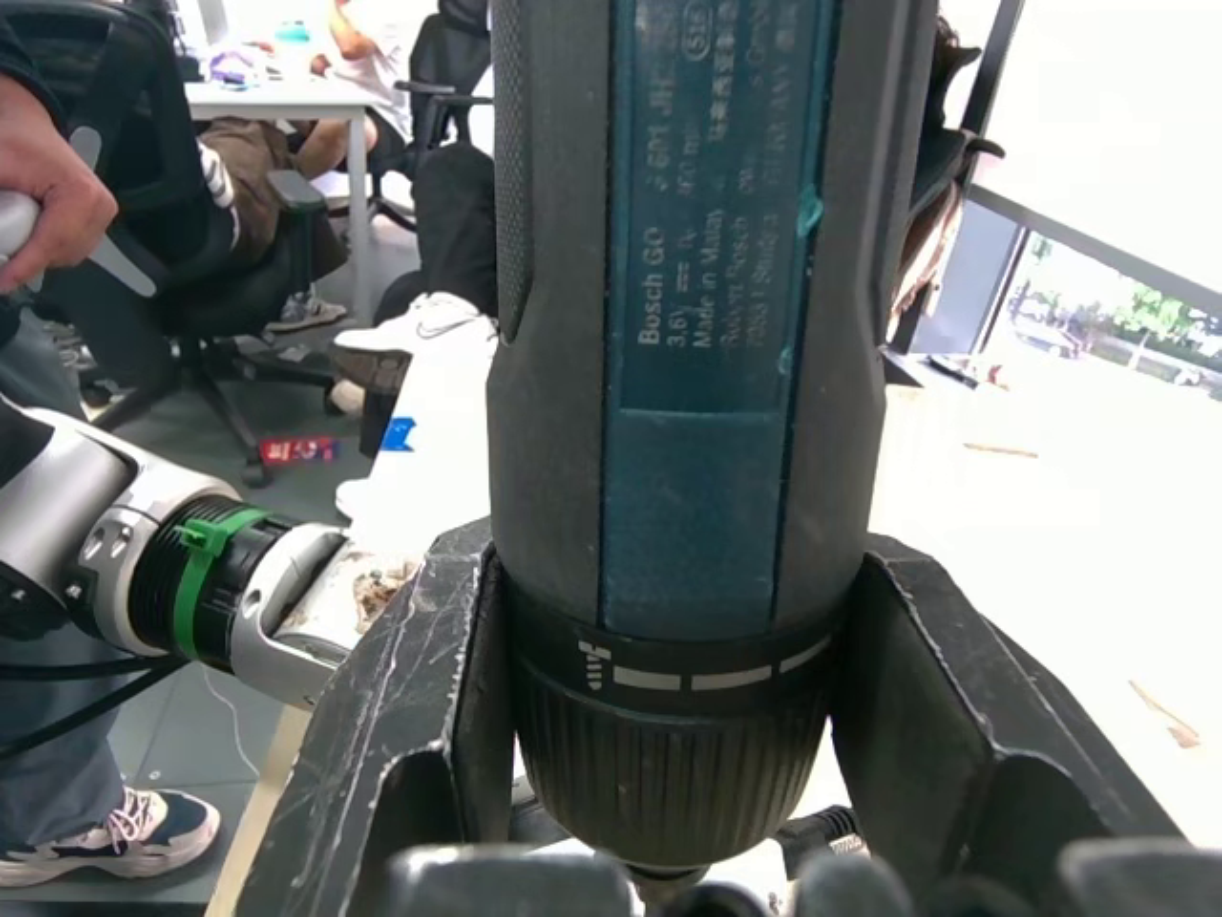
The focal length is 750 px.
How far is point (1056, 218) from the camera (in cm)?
106.8
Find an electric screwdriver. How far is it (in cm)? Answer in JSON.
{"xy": [707, 157], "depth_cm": 5.5}
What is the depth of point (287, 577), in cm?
23.4
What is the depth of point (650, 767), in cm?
7.2
